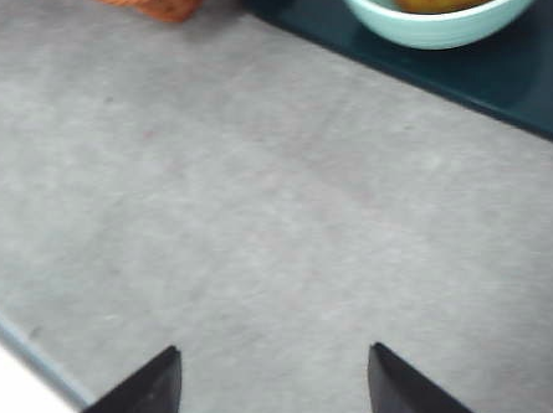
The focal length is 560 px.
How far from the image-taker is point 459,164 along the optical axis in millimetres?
303

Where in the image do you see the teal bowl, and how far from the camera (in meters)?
[430,31], 0.280 meters

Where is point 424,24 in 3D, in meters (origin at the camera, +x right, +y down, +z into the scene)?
(0.071, -0.088, 0.275)

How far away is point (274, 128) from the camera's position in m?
0.34

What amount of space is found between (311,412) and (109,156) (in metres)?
0.20

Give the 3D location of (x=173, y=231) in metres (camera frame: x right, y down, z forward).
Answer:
(-0.061, 0.015, 0.331)

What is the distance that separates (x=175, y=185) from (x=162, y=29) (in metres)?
0.12

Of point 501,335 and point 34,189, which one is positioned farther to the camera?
point 34,189

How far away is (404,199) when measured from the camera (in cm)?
30.3

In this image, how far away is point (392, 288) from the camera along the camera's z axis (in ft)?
0.94

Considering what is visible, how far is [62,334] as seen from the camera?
0.33m

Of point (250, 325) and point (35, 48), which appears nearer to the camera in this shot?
point (250, 325)

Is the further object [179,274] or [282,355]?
[179,274]

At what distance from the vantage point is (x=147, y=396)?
0.10 meters

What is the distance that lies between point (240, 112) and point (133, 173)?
3.04 inches

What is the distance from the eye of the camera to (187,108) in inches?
14.17

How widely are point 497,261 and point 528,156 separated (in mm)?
59

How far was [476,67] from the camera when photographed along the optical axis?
0.32 m
